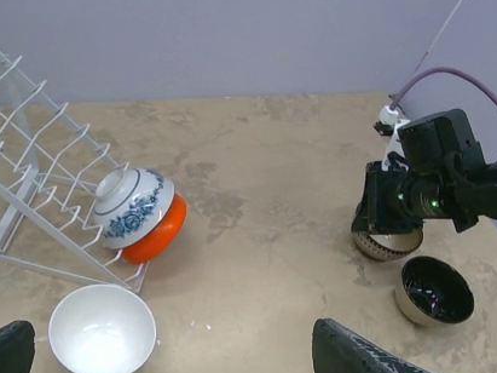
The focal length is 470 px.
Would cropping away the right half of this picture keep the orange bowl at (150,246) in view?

Yes.

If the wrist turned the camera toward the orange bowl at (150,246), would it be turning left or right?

Left.

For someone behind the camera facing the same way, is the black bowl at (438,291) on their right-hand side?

Yes.

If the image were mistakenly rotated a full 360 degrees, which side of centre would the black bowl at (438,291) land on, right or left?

Right.

